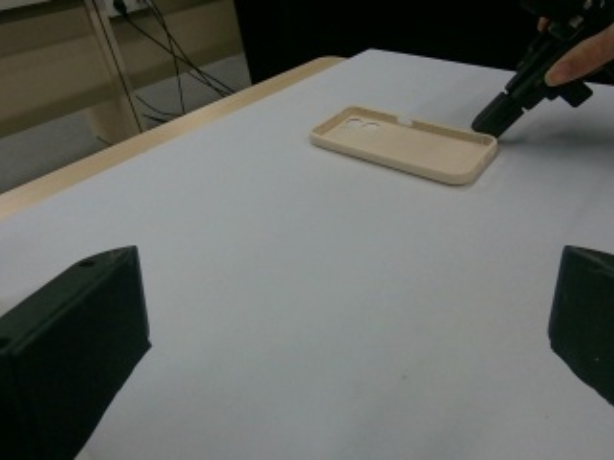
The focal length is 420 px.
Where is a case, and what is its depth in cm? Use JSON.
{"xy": [401, 144], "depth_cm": 40.9}
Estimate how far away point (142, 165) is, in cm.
42.2
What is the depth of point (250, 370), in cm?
22.5
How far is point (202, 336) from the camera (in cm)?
24.6
